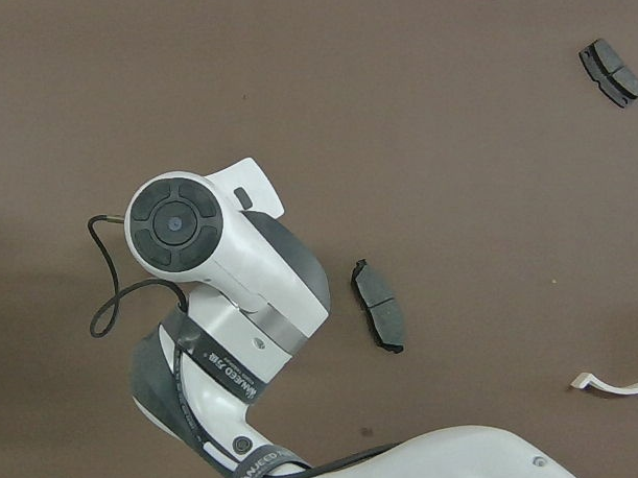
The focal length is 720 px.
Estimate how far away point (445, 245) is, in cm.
88.4
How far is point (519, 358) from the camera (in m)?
0.861
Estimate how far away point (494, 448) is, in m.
0.423
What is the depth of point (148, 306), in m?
0.863
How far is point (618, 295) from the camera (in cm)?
87.6
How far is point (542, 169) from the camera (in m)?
0.893
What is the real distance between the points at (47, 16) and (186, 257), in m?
0.544
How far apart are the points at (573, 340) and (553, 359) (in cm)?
3.3
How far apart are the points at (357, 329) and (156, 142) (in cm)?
33.9
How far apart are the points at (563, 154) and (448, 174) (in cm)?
14.6
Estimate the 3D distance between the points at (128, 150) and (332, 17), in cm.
31.4
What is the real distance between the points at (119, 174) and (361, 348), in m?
0.365
